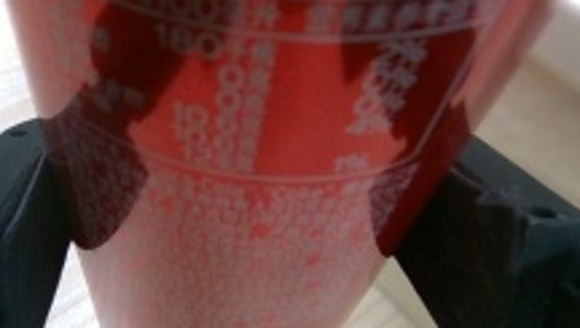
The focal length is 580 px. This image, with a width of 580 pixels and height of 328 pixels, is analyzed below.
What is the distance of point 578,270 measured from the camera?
3.03 inches

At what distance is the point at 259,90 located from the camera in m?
0.049

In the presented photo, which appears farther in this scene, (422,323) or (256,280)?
(422,323)

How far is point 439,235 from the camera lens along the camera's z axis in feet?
0.295

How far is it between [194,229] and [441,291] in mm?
42

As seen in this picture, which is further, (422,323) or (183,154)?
(422,323)

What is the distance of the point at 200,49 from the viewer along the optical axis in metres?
0.046

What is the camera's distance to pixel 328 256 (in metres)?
0.072

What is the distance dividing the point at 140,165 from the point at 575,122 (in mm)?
124

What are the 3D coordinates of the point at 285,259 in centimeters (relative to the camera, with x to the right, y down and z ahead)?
(-0.1, 1.1, 6.9)

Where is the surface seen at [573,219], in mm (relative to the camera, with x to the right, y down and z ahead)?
(32, 6, 75)

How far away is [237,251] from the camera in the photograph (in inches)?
2.64

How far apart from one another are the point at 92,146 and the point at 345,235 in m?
0.030

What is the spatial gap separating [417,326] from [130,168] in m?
0.210

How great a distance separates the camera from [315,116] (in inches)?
2.05

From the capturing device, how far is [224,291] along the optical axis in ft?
0.242

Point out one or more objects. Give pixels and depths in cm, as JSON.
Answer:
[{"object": "can", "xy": [261, 106], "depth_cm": 5.0}]

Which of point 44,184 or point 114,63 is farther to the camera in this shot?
point 44,184
